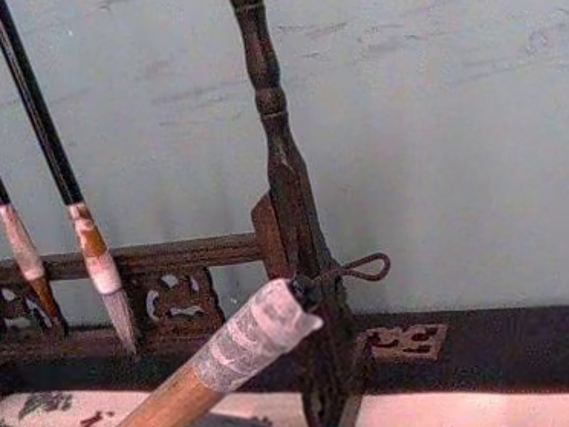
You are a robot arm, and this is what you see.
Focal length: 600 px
Which is the more faraway one, the surface at <149, 110> or the surface at <396, 389>?
The surface at <149, 110>.
Quick one: the surface at <465, 14> or the surface at <126, 88>, which is farther out from the camera?
The surface at <126, 88>.
Please report the distance between the lens and the surface at <213, 120>. Measure in inches.
15.4 inches.
